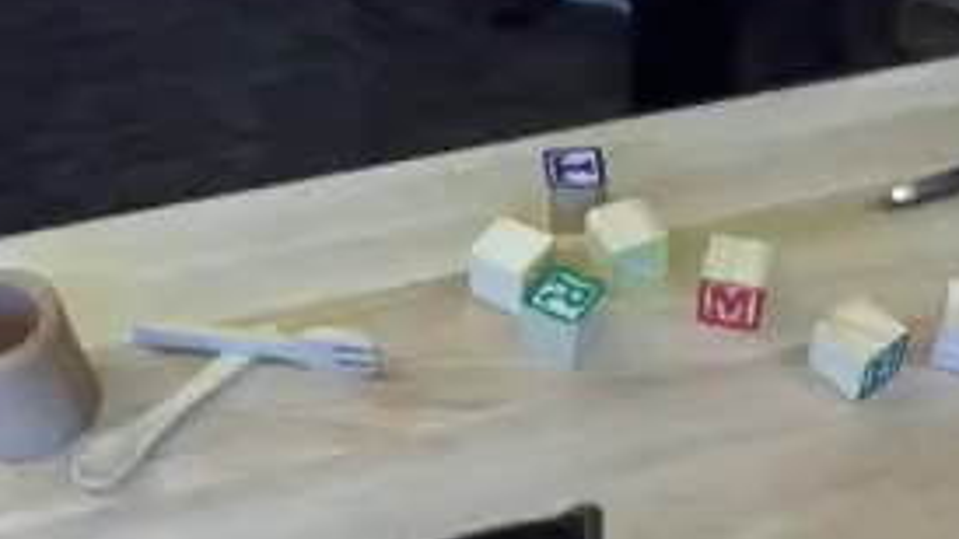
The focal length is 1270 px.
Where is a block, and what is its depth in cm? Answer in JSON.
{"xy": [859, 348], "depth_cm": 54.0}
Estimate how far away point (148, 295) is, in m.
0.587
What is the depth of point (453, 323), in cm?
57.9
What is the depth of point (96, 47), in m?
1.769
